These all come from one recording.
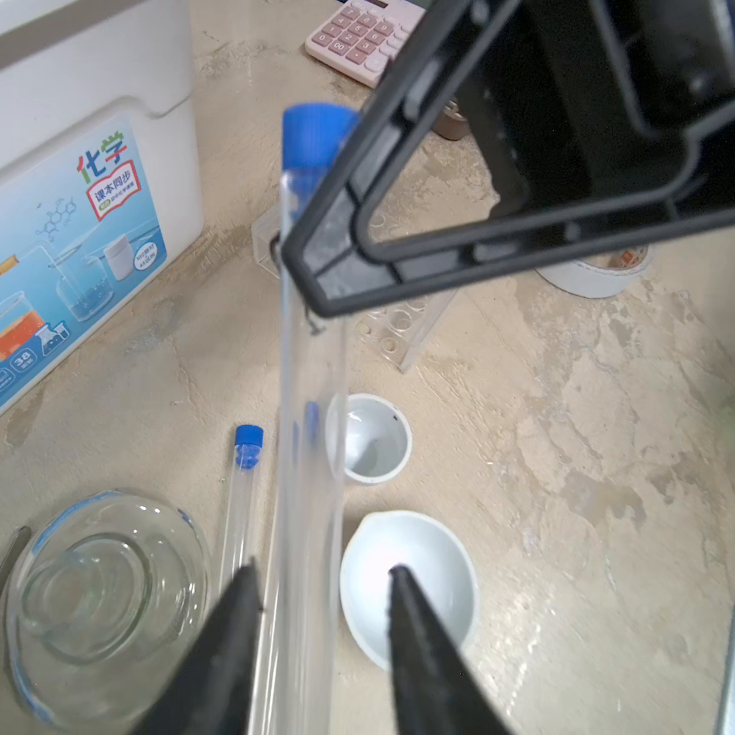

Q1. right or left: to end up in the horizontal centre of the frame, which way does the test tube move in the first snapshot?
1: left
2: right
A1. 2

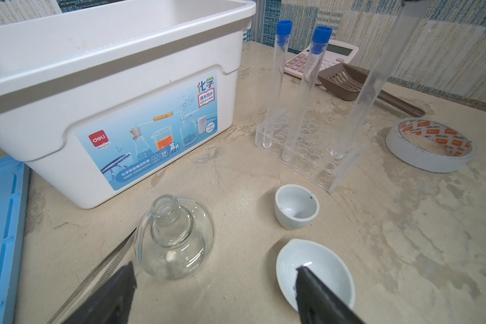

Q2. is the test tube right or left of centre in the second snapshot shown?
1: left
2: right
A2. 2

